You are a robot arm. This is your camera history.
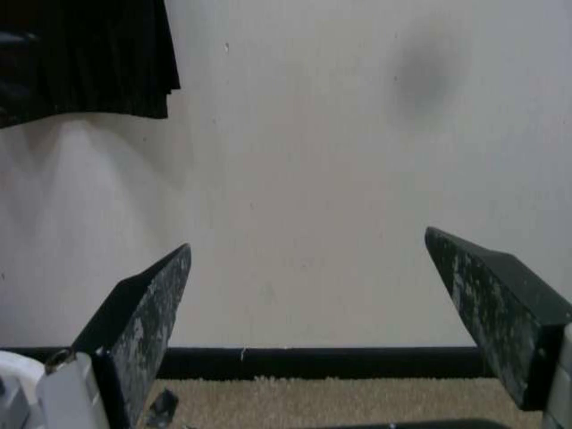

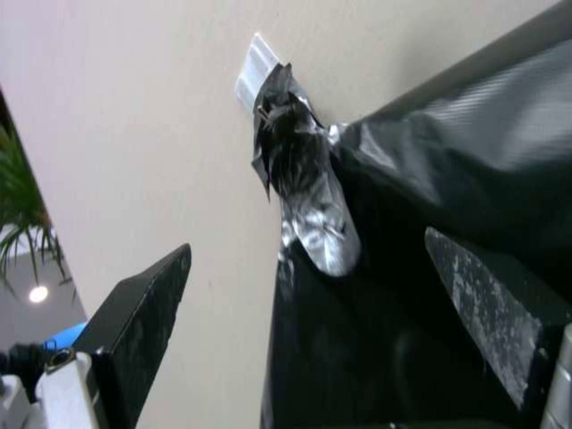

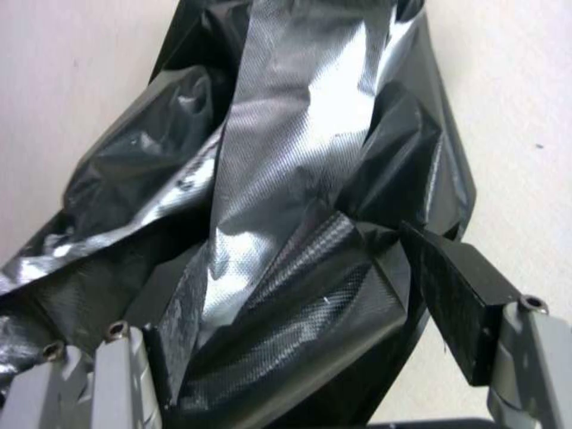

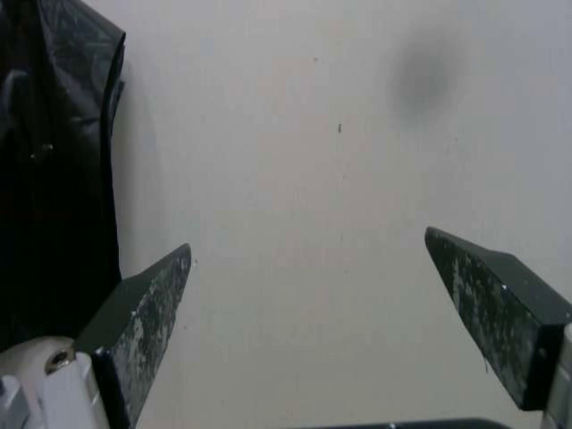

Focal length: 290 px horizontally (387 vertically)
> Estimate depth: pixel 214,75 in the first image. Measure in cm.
The camera is 39.2 cm from pixel 214,75 in the first image.
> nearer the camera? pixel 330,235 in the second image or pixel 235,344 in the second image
Going with pixel 330,235 in the second image.
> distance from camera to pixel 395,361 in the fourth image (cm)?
Around 46.8 cm.
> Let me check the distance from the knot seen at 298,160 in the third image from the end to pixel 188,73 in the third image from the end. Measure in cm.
About 16.6 cm, straight-line.
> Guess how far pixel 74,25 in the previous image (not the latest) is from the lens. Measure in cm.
Roughly 36.9 cm from the viewpoint.
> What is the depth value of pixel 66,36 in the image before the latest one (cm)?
It's roughly 37.4 cm from the lens.
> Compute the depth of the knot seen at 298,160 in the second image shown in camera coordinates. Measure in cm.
Around 15.4 cm.
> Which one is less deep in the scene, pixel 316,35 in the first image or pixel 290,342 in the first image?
Pixel 316,35 in the first image is in front.
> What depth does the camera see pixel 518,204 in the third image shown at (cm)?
It's about 24.2 cm away.
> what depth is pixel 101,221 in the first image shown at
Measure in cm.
It's about 45.9 cm away.
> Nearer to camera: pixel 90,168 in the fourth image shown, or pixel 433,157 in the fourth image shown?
The nearer one is pixel 90,168 in the fourth image shown.
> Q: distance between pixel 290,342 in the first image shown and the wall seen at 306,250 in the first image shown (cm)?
Straight line: 14.9 cm.
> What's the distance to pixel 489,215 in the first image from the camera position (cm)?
Approximately 45.3 cm.
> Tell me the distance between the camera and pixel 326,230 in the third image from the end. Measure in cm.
14.9 cm, roughly.
